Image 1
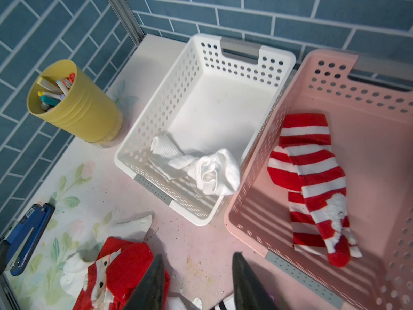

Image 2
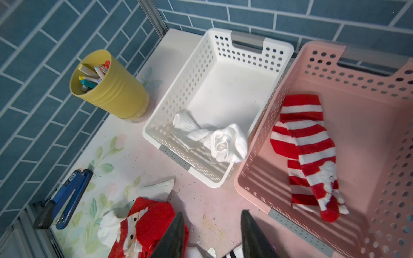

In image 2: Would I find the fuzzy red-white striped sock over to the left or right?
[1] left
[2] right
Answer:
2
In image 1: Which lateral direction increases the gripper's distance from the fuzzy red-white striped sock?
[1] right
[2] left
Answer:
2
